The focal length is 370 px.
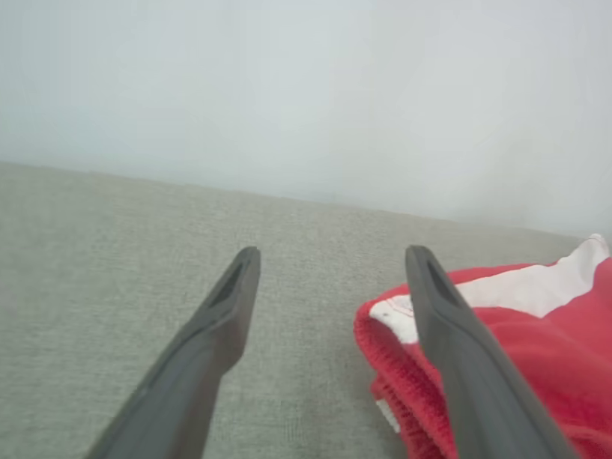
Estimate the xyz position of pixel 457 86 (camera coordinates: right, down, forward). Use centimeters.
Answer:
(19.1, -18.0, 45.1)

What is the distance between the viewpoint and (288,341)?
194 mm

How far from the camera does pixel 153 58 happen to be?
42.0cm

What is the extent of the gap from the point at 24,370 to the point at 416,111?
458 millimetres

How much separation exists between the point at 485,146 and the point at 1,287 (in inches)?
20.87

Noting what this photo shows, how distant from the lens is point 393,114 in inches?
18.32

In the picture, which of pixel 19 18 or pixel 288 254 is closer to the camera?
pixel 288 254

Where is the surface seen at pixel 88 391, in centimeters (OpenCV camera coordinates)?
(-9.4, 7.0, 15.7)

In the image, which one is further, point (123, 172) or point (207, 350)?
point (123, 172)

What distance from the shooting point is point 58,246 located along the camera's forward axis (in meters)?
0.23

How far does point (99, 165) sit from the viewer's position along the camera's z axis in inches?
18.81

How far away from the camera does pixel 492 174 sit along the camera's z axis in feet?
1.69

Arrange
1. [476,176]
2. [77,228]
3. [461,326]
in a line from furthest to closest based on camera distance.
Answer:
[476,176] > [77,228] > [461,326]

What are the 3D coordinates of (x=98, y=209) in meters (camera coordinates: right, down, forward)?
(-0.152, -0.015, 0.276)

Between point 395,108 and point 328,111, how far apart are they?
0.09 meters

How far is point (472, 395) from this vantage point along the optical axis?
0.07 m

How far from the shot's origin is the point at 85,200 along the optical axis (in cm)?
28.4

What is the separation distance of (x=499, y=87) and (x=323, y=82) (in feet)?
0.74

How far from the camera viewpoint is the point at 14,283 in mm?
202

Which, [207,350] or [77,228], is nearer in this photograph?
[207,350]

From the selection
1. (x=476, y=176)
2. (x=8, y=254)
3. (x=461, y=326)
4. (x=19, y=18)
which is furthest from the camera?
(x=476, y=176)

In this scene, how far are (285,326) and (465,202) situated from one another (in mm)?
430

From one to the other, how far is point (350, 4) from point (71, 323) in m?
0.40
